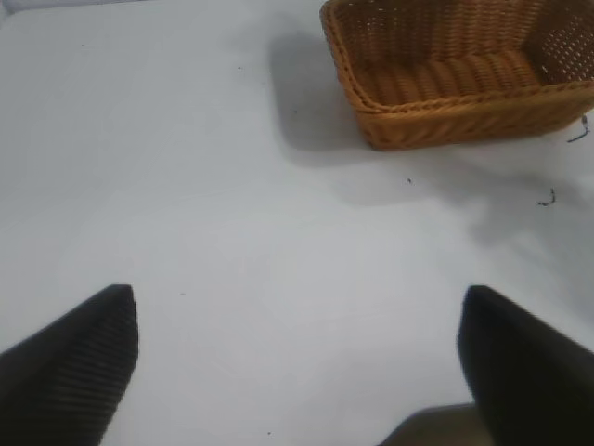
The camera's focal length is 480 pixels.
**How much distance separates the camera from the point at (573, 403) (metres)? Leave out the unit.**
0.078

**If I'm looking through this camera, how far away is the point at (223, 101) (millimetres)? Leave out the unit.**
494

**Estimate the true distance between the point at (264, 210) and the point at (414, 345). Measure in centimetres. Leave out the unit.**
16.3

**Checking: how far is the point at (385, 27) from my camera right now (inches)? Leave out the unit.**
19.4

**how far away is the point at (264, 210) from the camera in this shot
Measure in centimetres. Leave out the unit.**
41.2

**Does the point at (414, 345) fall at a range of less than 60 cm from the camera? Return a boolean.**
True

